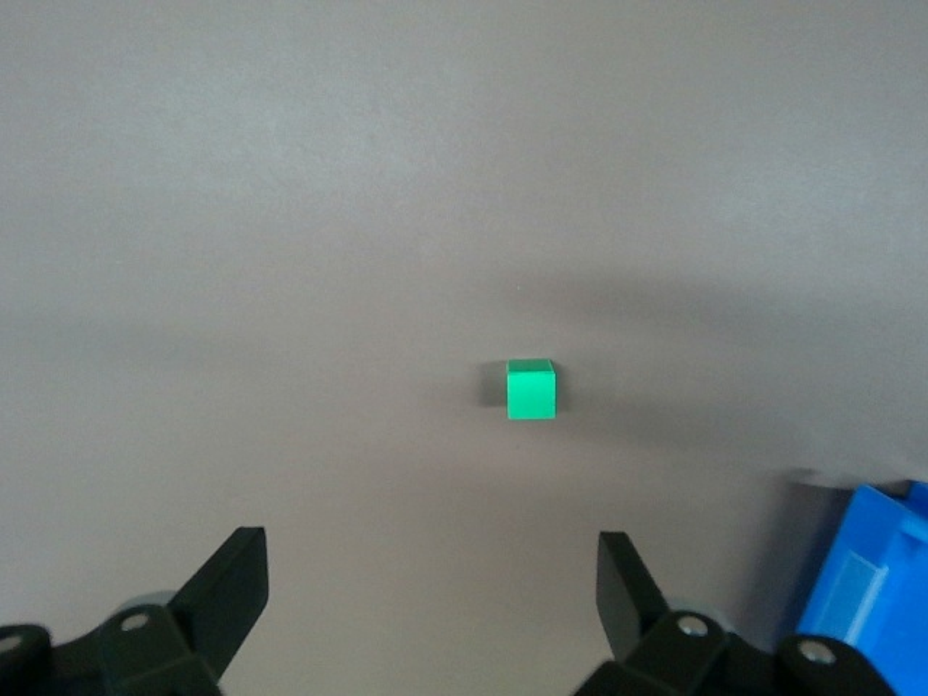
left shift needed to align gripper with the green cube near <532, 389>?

no

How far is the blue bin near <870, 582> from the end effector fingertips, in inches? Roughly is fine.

15

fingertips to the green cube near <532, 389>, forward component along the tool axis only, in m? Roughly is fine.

0.23

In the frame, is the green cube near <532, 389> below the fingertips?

no

